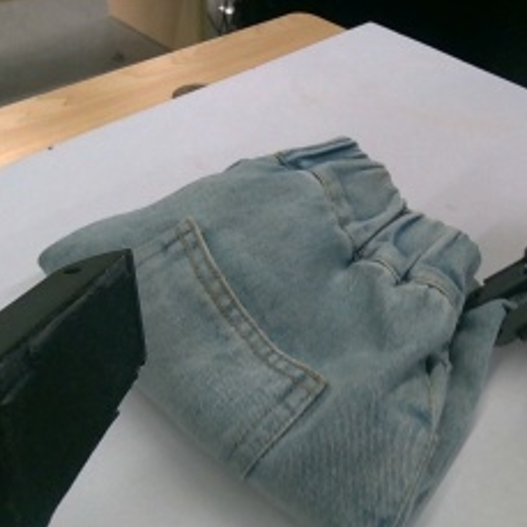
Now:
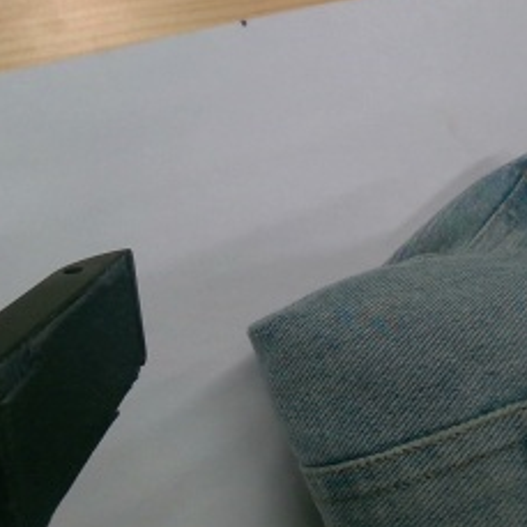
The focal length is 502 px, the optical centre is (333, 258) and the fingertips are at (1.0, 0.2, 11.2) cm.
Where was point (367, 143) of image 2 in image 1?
[139, 187]
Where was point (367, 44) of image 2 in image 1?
[136, 138]
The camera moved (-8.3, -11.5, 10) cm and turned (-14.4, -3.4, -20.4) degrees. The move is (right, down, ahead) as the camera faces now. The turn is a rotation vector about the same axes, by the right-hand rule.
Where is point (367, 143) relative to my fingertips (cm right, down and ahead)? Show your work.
Match in image 1: (139, 187)
Lens distortion: small
Without the rotation = (139, 187) rotated by (14.4, 3.4, 20.4) degrees = (219, -8)
Parallax in y = -8 − 143 = -151 px
Pixels from centre = -8 − 258 = -266 px
Depth = (focal length × move down − pixels from centre × move ahead) / parallax = (502 × (-11.5) − (-266) × 10) / (-151) = (-5773 − (-2660)) / (-151) = -3113 / (-151) = 20.6 cm
Right of the camera = (x − centre x) × depth / focal length = (367 − 333) × 20.6 / 502 = 1.4 cm
Down from the camera = (y − centre y) × depth / focal length = (143 − 258) × 20.6 / 502 = -4.7 cm
Offset = (right, down, depth) − fingertips = (1.4, -4.7, 20.6) − (1.0, 0.2, 11.2) = (0.4, -4.9, 9.4) cm
Would closing now pinch that exact spot? no
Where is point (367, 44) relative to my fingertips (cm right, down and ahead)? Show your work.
Match in image 1: (136, 138)
Lens distortion: small
Without the rotation = (136, 138) rotated by (14.4, 3.4, 20.4) degrees = (231, -66)
Parallax in x = 231 − 367 = -136 px
Pixels from centre = 231 − 333 = -102 px
Depth = (focal length × move right − pixels from centre × move ahead) / parallax = (502 × (-8.3) − (-102) × 10) / (-136) = (-4166.6 − (-1020)) / (-136) = -3146.6 / (-136) = 23.1 cm
Right of the camera = (x − centre x) × depth / focal length = (367 − 333) × 23.1 / 502 = 1.6 cm
Down from the camera = (y − centre y) × depth / focal length = (44 − 258) × 23.1 / 502 = -9.8 cm
Offset = (right, down, depth) − fingertips = (1.6, -9.8, 23.1) − (1.0, 0.2, 11.2) = (0.6, -10.0, 11.9) cm
Would closing now pinch that exact spot? no
